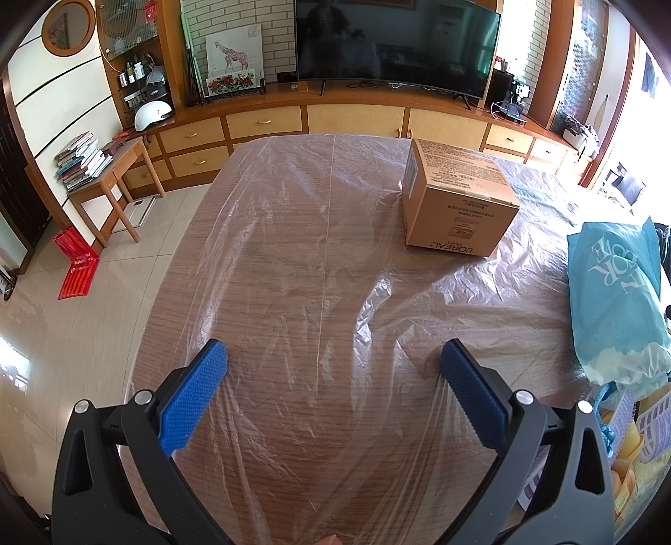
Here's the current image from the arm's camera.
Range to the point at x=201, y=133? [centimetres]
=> 121.3 centimetres.
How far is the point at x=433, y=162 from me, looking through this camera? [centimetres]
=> 12.3 centimetres.
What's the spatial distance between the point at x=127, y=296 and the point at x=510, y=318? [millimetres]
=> 1461 millimetres.
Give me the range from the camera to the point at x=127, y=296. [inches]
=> 39.7 inches.
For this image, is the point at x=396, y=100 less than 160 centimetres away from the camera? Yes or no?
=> Yes.
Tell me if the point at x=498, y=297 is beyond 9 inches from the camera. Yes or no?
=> No.
